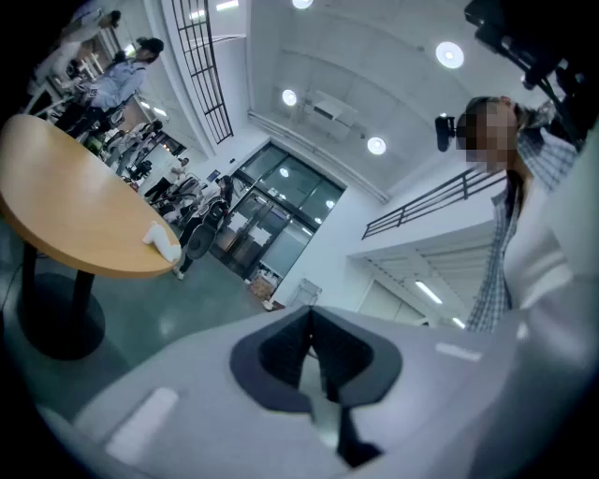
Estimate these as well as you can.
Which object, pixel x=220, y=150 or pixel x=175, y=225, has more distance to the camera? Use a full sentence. Of the pair pixel x=220, y=150 and pixel x=175, y=225, the one farther out is pixel x=220, y=150.
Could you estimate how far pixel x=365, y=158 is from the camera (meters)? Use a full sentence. Pixel x=365, y=158 lies at roughly 2.68 m from the camera.
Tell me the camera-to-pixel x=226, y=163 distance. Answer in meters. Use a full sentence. Pixel x=226, y=163 has a depth from the camera of 2.51 m.
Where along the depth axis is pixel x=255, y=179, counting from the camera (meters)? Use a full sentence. Measured from the camera, pixel x=255, y=179 is 2.74 m away.
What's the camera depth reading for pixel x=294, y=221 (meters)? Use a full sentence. Pixel x=294, y=221 sits 2.74 m from the camera.
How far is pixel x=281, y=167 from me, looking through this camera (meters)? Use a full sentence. The range from the camera to pixel x=281, y=167 is 2.93 m.
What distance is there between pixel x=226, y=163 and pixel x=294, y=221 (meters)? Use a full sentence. The distance of pixel x=226, y=163 from pixel x=294, y=221 is about 1.84 m.
